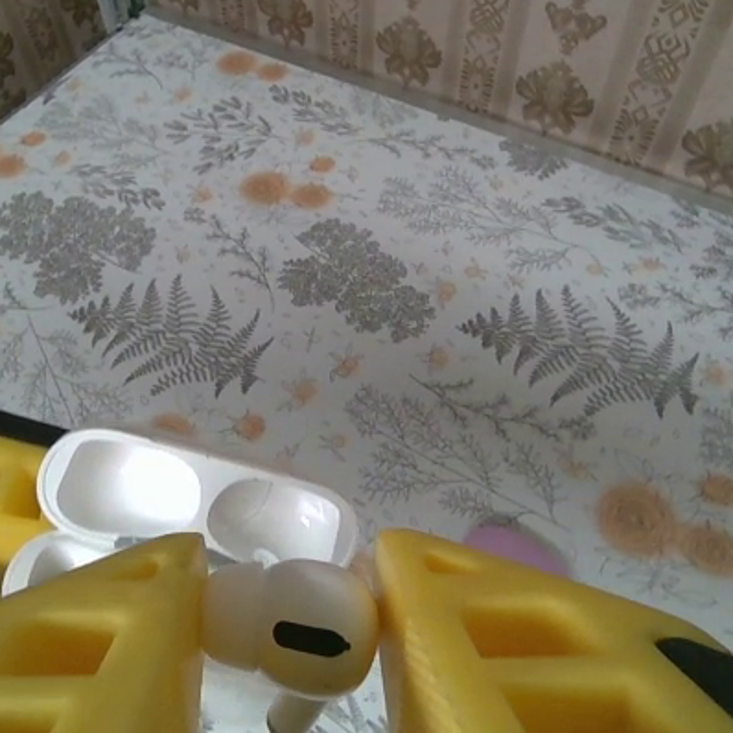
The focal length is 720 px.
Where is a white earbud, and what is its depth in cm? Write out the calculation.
Location: (299, 621)
Endpoints: (240, 563), (346, 691)
Size in pixels = √((346 − 240)² + (691 − 563)²) = 166 px
Actual size ≈ 1.9 cm
Depth = focal length × actual size ÷ size in pixels = 720 × 1.9 ÷ 166 = 8.2 cm
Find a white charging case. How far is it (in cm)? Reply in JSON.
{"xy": [111, 485], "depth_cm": 13.2}
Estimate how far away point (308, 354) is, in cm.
50.8
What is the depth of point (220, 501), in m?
0.13
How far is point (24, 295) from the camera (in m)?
0.56
